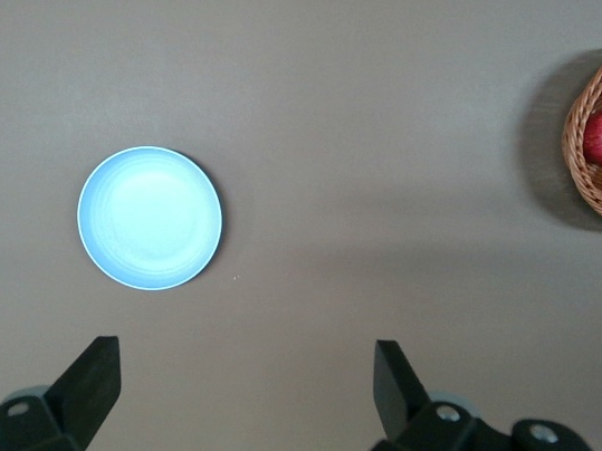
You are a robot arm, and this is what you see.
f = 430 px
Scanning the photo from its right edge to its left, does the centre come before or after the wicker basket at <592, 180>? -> after
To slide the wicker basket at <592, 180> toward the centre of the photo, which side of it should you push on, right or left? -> right
